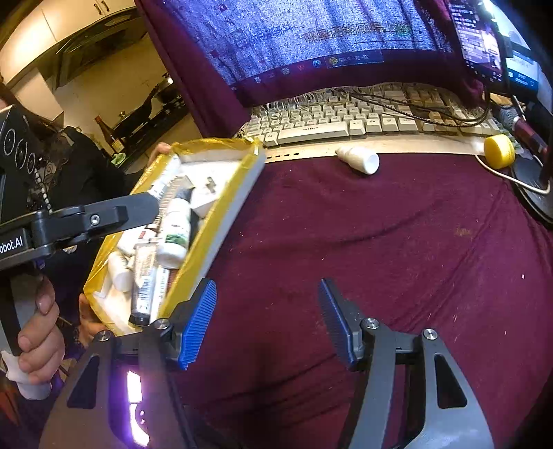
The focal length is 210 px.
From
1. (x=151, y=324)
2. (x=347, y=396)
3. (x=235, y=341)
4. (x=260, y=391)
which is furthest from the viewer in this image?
(x=235, y=341)

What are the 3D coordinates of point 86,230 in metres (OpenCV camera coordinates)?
(-0.089, 0.002, 0.078)

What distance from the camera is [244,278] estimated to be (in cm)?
20.1

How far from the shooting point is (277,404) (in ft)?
0.374

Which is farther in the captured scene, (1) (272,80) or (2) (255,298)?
(1) (272,80)

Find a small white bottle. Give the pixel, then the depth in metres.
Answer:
(358, 160), 0.210 metres

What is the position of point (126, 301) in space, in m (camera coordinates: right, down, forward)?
(-0.189, 0.100, 0.232)

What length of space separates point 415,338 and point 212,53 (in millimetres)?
445

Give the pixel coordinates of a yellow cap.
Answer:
(498, 147)

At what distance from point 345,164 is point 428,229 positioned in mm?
132

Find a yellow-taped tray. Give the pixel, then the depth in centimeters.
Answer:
(221, 221), 21.5 centimeters

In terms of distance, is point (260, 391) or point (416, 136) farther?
point (416, 136)

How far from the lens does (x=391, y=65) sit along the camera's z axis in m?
0.220

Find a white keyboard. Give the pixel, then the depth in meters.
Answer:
(346, 121), 0.261 meters

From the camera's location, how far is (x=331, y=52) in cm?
24.0

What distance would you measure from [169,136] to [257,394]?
3.699ft

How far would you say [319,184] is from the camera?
239mm

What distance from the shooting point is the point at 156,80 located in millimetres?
1066

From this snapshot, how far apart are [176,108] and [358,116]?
1189 mm

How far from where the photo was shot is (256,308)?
175 mm

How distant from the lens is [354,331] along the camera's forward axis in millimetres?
69

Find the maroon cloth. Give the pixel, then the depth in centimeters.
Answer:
(397, 242), 15.6 centimeters
